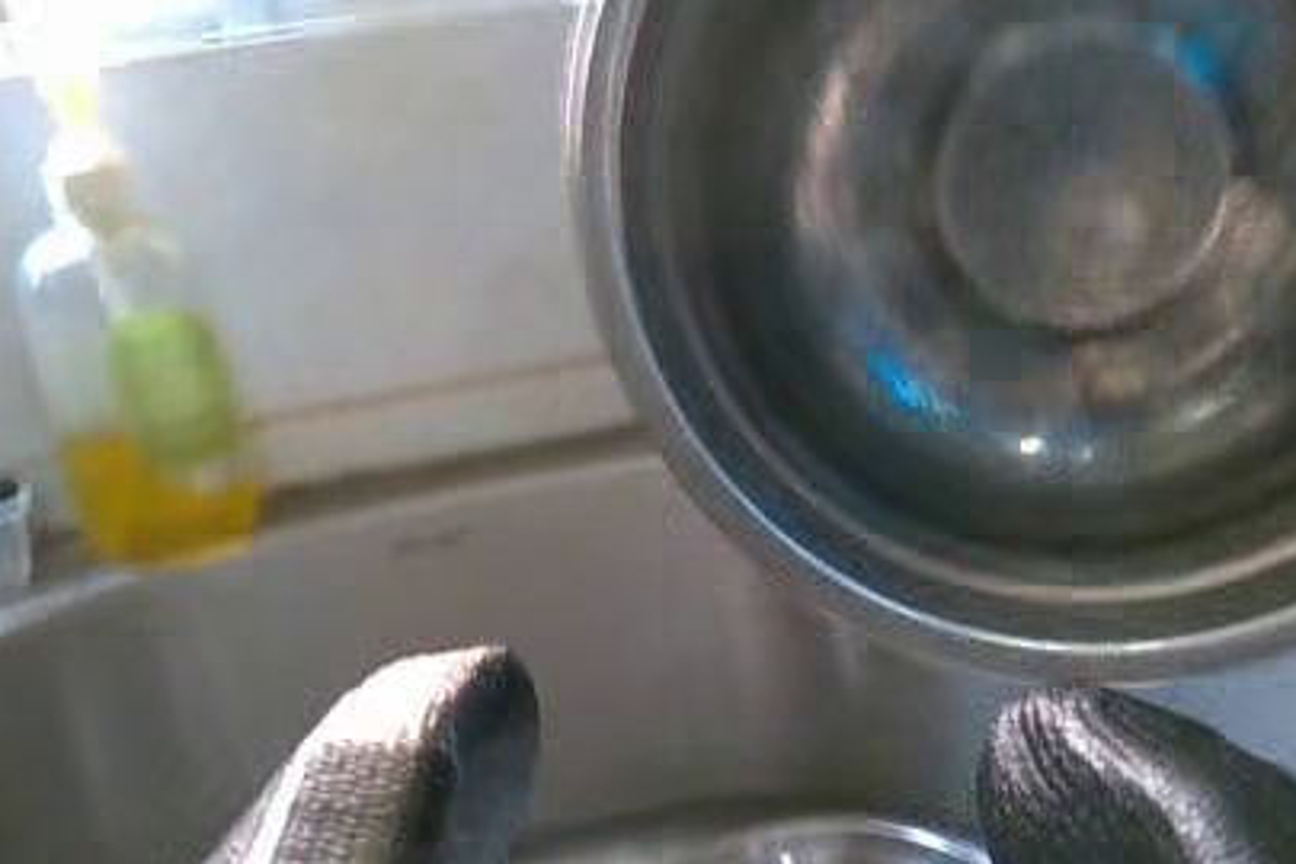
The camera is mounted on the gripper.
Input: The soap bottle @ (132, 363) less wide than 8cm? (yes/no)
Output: yes
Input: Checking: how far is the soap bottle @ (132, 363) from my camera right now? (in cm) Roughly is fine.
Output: about 49cm
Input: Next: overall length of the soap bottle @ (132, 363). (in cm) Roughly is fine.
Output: about 18cm
